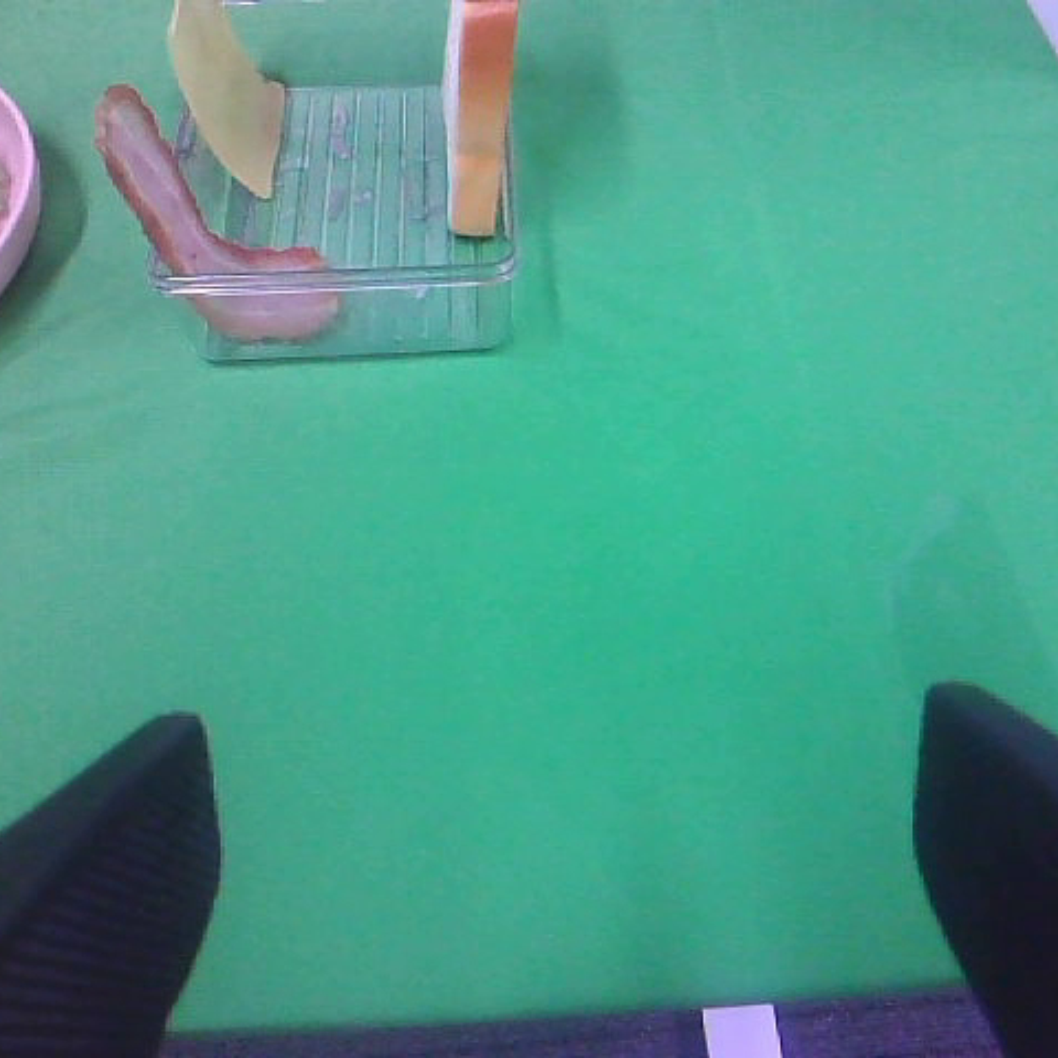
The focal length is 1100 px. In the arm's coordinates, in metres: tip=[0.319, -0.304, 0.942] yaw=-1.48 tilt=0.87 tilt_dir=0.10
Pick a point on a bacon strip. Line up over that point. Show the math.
Bacon strip: pixel (139, 159)
Going straight down, the gripper lands at: (537, 973)
Gap right in the picture ≈ -0.139 m
Gap up in the picture ≈ 0.259 m
Picture right, in the arm's axes = (cos(yaw), sin(yaw)) = (cos(-1.48), sin(-1.48)) = (0.091, -0.996)
Picture up, in the arm's axes = (-sin(yaw), cos(yaw)) = (0.996, 0.091)
Move = gap right × picture right + gap up × picture up = -0.139 × (0.091, -0.996) + 0.259 × (0.996, 0.091) = (0.245, 0.162) m
Target = tip + move = (0.319, -0.304) + (0.245, 0.162) = (0.564, -0.142) m
Distance to move = √(0.245² + 0.162²) = 0.294 m
Lined up already (within 0.02 m)? 0.294 ≥ 0.02, so no
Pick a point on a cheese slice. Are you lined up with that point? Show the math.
Cheese slice: pixel (477, 78)
Going straight down, the gripper lands at: (537, 973)
Gap right in the picture ≈ -0.022 m
Gap up in the picture ≈ 0.295 m
Picture right, in the arm's axes = (cos(yaw), sin(yaw)) = (cos(-1.48), sin(-1.48)) = (0.091, -0.996)
Picture up, in the arm's axes = (-sin(yaw), cos(yaw)) = (0.996, 0.091)
Move = gap right × picture right + gap up × picture up = -0.022 × (0.091, -0.996) + 0.295 × (0.996, 0.091) = (0.292, 0.049) m
Target = tip + move = (0.319, -0.304) + (0.292, 0.049) = (0.611, -0.255) m
Distance to move = √(0.292² + 0.049²) = 0.296 m
Lined up (within 0.02 m)? 0.296 ≥ 0.02, so no
